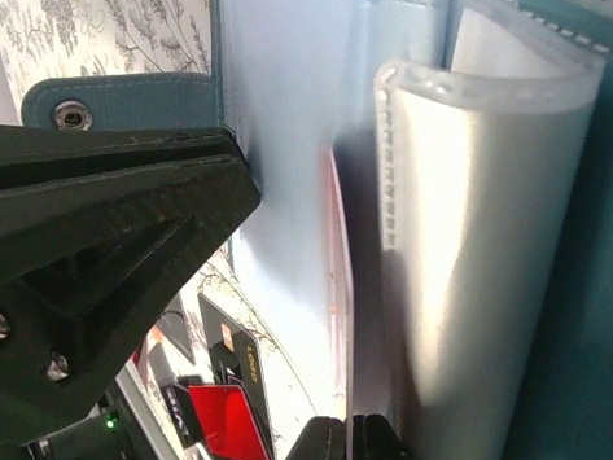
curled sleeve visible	1
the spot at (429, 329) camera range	8.0 centimeters
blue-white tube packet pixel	no blue-white tube packet in view
